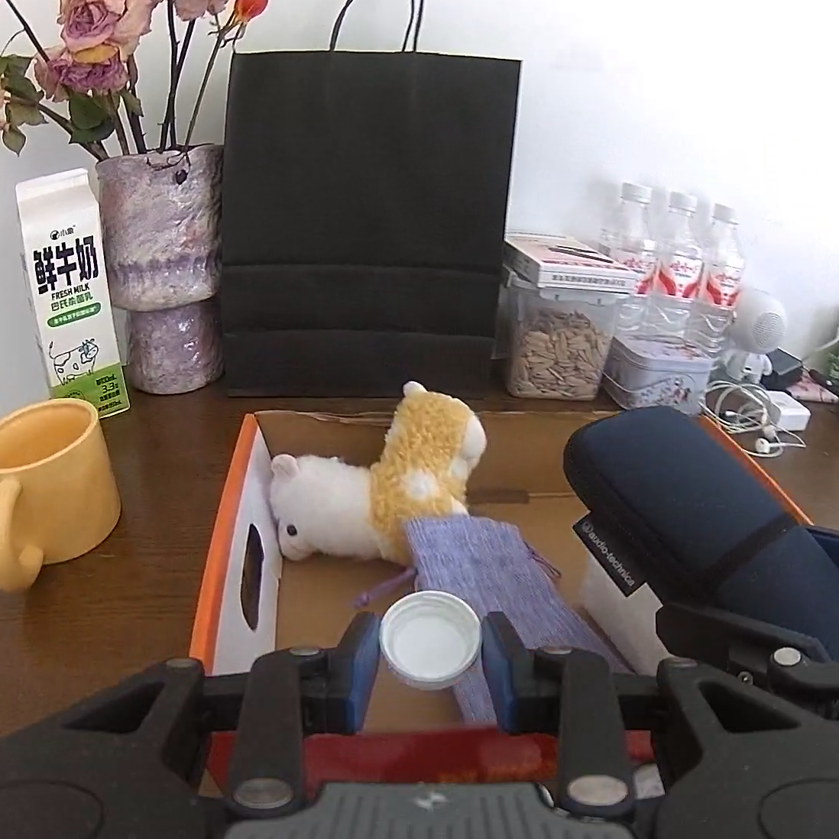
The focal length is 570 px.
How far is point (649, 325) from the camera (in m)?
0.601
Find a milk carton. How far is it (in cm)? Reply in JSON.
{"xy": [59, 215], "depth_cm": 36.2}
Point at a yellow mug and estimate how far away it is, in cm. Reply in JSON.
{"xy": [43, 467], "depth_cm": 28.1}
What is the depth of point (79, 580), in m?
0.308
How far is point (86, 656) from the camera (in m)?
0.263
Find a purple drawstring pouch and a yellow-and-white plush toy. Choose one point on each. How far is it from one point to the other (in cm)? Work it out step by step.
Purple drawstring pouch: at (480, 560), depth ≈ 30.3 cm
Yellow-and-white plush toy: at (335, 508), depth ≈ 31.9 cm
Offset across the image ≈ 8.4 cm
Depth offset = 31.9 - 30.3 = 1.6 cm
Distance = √(offset across the image² + depth offset²) = √(8.4² + 1.6²) = 8.6 cm
